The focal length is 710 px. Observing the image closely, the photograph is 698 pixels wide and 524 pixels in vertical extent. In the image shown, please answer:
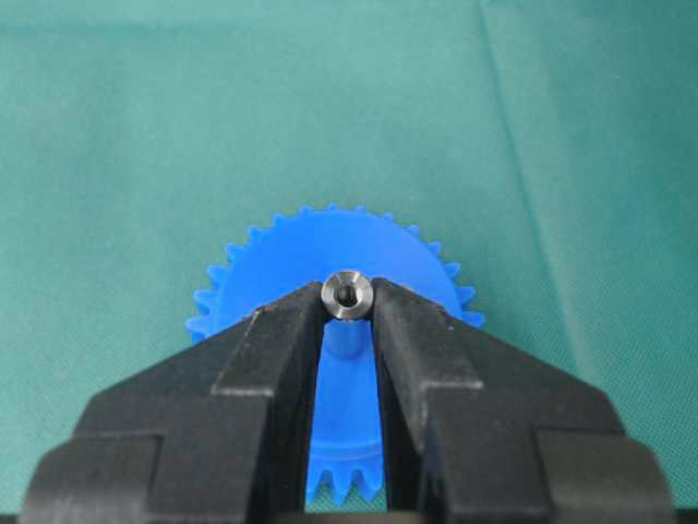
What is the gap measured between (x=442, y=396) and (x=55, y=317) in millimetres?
158

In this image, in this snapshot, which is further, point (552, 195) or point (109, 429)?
point (552, 195)

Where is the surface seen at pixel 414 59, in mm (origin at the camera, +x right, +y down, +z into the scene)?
(25, -76, 254)

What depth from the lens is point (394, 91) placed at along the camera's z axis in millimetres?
248

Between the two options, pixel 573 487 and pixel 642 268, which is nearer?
pixel 573 487

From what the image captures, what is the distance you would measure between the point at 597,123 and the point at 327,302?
0.452ft

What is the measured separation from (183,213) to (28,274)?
5.0 centimetres

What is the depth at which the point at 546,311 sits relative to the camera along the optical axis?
216mm

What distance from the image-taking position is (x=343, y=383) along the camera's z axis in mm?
186

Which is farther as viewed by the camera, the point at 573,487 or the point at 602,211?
the point at 602,211

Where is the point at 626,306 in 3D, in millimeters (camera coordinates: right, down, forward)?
(86, 10, 217)

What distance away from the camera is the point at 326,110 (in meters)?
0.244

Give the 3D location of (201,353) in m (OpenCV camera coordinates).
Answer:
(-0.021, 0.012, 0.104)

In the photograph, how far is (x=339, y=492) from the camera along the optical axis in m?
0.170

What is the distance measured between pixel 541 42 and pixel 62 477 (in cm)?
23.5

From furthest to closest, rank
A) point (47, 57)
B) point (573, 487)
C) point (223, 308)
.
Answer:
point (47, 57)
point (223, 308)
point (573, 487)

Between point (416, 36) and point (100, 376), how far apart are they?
0.524ft

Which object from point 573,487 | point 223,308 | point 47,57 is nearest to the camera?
point 573,487

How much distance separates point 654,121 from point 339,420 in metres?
0.155

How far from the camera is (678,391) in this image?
0.206m

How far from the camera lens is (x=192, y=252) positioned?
8.71 inches

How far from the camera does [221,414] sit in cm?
8.4

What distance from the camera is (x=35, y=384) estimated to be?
20.3cm
